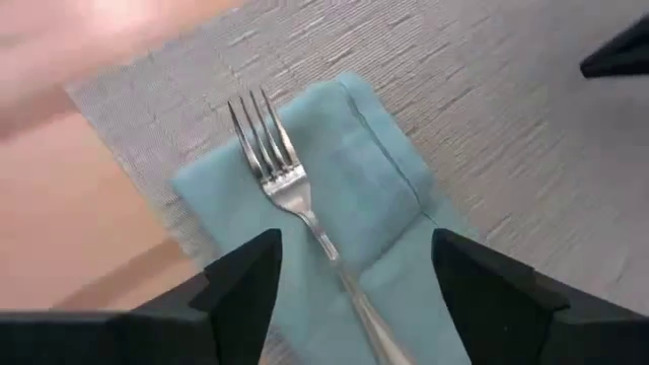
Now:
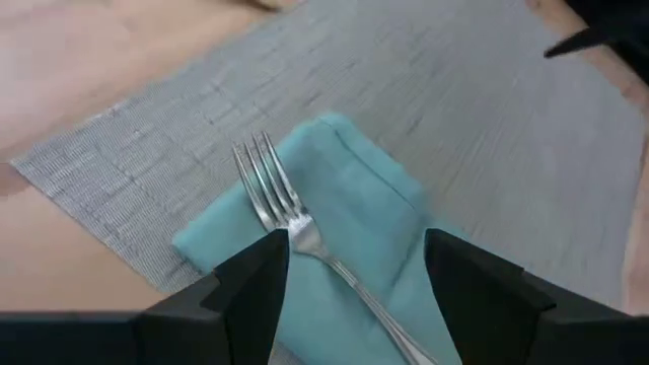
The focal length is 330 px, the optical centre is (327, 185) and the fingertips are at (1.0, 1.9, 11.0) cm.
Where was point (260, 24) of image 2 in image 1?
out of view
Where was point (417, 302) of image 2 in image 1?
[396, 282]
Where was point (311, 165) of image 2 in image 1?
[316, 126]
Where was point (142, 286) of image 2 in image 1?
[145, 209]
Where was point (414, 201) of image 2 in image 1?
[415, 182]
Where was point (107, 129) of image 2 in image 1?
[143, 70]
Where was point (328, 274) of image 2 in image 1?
[305, 235]
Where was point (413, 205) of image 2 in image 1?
[412, 186]
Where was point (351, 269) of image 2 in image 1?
[334, 238]
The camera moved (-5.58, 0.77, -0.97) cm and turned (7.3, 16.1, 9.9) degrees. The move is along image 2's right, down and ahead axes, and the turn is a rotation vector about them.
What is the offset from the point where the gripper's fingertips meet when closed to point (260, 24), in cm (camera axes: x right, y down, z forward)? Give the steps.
Same point in image 1: out of view, so can't triangulate
Estimated depth ~ 24.4 cm
Right of the camera = (x - centre x) * depth / focal length = (260 - 327) * 24.4 / 330 = -5.0 cm
Down from the camera = (y - centre y) * depth / focal length = (24 - 185) * 24.4 / 330 = -11.9 cm
Offset = (right, down, depth) - fingertips = (-5.0, -11.9, 24.4) - (1.0, 1.9, 11.0) = (-6.0, -13.8, 13.4) cm
If I closed now, would that point be between the fingertips? no
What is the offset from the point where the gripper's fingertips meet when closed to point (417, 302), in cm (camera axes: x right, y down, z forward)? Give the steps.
Same point in image 1: (396, 282)
Lens distortion: small
With the camera's turn undone = (396, 282) rotated by (-7.3, -16.1, -9.9) degrees = (323, 321)
Shift in x = 323 - 417 = -94 px
Pixels from centre = 323 - 327 = -4 px
Depth = (focal length * move right - pixels from centre * move ahead) / shift = (330 * (-5.58) - (-4) * (-0.97)) / (-94) = (-1841.4 - 3.88) / (-94) = -1845.28 / (-94) = 19.6 cm
Right of the camera = (x - centre x) * depth / focal length = (417 - 327) * 19.6 / 330 = 5.3 cm
Down from the camera = (y - centre y) * depth / focal length = (302 - 185) * 19.6 / 330 = 6.9 cm
Offset = (right, down, depth) - fingertips = (5.3, 6.9, 19.6) - (1.0, 1.9, 11.0) = (4.3, 5.0, 8.6) cm
If I closed now, would that point be between the fingertips? no
